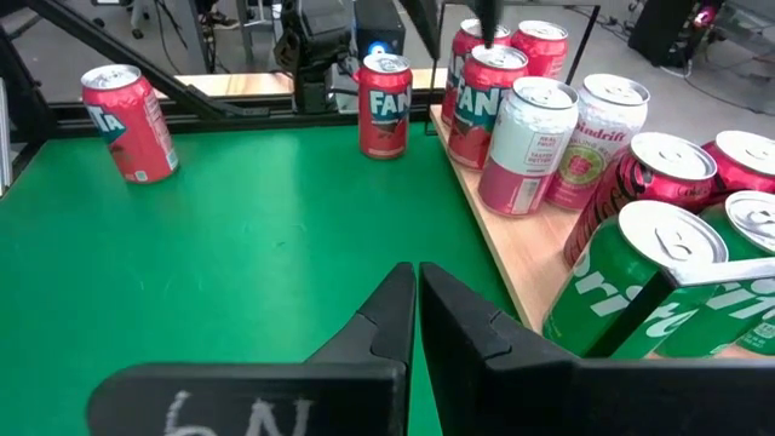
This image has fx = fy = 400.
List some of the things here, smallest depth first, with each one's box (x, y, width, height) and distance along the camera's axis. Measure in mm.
1. green soda can: [542, 201, 186, 157]; 206 mm
2. green soda can: [656, 191, 119, 166]; 221 mm
3. dark red soda can: [563, 132, 154, 133]; 256 mm
4. dark red soda can: [702, 131, 73, 75]; 267 mm
5. green soda can: [735, 310, 40, 46]; 280 mm
6. white and pink can: [478, 76, 101, 140]; 316 mm
7. white and pink can: [546, 74, 103, 136]; 325 mm
8. wooden shelf board: [431, 105, 148, 229]; 362 mm
9. red Fanta can: [448, 45, 80, 125]; 369 mm
10. red Fanta can: [81, 64, 97, 119]; 396 mm
11. red Fanta can: [511, 21, 58, 58]; 425 mm
12. red Fanta can: [356, 53, 57, 106]; 447 mm
13. wooden shelf board: [176, 68, 271, 29]; 645 mm

